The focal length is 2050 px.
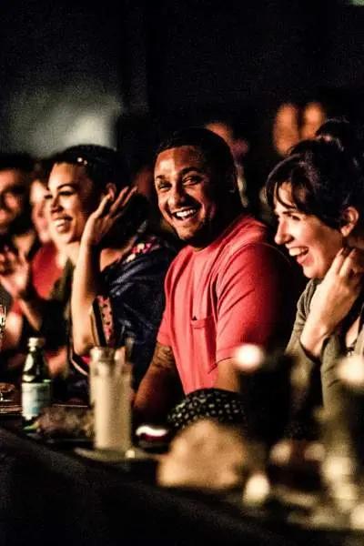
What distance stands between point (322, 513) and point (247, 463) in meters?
0.47

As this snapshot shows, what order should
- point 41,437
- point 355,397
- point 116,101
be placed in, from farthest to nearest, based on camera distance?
point 116,101 → point 41,437 → point 355,397

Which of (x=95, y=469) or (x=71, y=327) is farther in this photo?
(x=71, y=327)

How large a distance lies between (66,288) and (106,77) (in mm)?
613

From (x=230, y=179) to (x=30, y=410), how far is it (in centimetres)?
89

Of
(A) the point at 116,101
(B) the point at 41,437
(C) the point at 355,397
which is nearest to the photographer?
(C) the point at 355,397

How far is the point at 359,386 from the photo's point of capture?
3.28 meters

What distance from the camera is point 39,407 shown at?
191 inches

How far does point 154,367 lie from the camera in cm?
490

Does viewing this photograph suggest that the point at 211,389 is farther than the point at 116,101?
No

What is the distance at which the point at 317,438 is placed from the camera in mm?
3660

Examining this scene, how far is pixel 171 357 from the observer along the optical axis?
189 inches

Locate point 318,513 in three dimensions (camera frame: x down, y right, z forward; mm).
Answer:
(362, 205, 3074)

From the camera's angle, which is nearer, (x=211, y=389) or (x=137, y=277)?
(x=211, y=389)

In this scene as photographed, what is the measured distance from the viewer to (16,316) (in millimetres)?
6293

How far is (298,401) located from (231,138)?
2.65 ft

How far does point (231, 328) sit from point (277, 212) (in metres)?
0.39

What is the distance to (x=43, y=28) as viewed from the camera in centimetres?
609

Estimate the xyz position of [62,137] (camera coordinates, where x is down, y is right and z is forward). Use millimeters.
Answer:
(-399, -353, 6035)

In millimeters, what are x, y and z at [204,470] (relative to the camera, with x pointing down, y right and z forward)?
(343, 39, 3547)

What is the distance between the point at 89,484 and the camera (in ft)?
13.5

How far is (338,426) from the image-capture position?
320cm

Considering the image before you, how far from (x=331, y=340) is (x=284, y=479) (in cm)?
35
